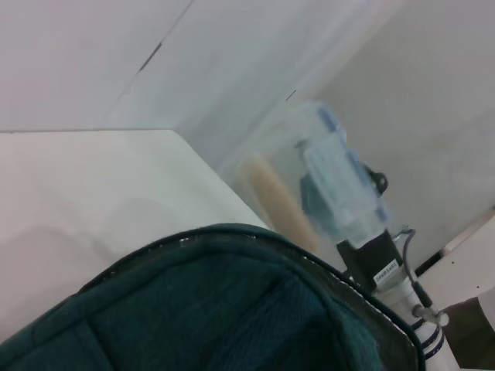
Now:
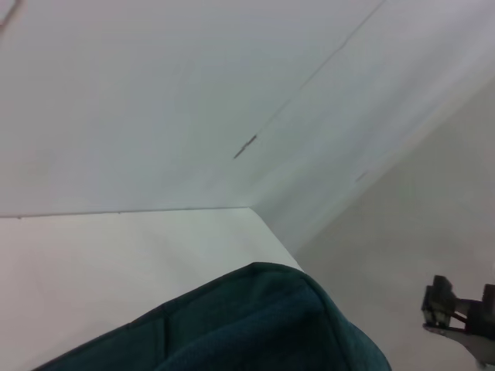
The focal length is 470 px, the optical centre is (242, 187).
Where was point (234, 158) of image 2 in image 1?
[140, 70]
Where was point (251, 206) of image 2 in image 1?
[173, 128]
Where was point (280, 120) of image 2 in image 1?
[185, 26]
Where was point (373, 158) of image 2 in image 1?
[301, 77]
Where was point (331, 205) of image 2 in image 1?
[264, 129]
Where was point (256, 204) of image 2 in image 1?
[178, 125]
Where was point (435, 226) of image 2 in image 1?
[365, 143]
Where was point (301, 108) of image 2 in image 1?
[207, 13]
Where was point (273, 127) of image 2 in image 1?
[178, 35]
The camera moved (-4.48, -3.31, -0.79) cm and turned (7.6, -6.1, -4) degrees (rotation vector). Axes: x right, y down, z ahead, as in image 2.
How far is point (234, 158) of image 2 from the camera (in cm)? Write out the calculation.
Same point in image 1: (140, 70)
Lens distortion: small
Corrected for the turn = (140, 70) rotated by (-7.6, 6.1, 4) degrees = (199, 131)
Parallax in x = 199 - 234 = -35 px
Pixels from centre = 199 - 242 = -43 px
Depth = (focal length × move right - pixels from centre × move ahead) / parallax = (470 × (-4.48) - (-43) × (-0.79)) / (-35) = (-2105.6 - 33.97) / (-35) = -2139.57 / (-35) = 61.1 cm
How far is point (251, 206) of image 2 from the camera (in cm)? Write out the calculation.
Same point in image 1: (173, 128)
Lens distortion: small
Corrected for the turn = (173, 128) rotated by (-7.6, 6.1, 4) degrees = (226, 188)
Parallax in x = 226 - 251 = -25 px
Pixels from centre = 226 - 242 = -16 px
Depth = (focal length × move right - pixels from centre × move ahead) / parallax = (470 × (-4.48) - (-16) × (-0.79)) / (-25) = (-2105.6 - 12.64) / (-25) = -2118.24 / (-25) = 84.7 cm
